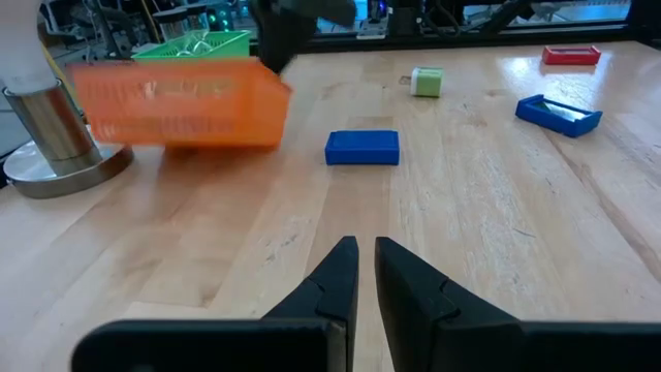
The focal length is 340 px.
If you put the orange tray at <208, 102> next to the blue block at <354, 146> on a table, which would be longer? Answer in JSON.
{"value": "orange tray"}

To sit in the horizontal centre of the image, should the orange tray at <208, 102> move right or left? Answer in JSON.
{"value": "right"}

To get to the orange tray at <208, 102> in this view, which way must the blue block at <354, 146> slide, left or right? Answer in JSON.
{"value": "left"}

